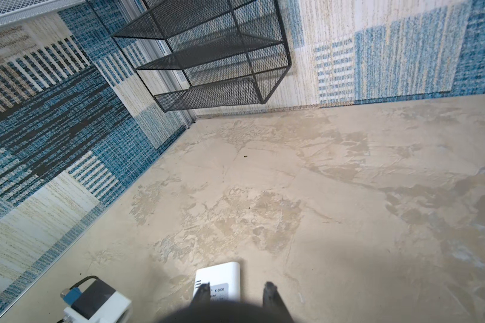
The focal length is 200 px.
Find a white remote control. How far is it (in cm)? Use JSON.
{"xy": [222, 277], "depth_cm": 22.7}
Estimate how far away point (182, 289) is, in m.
0.250
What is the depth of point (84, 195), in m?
0.513
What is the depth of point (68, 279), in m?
0.352
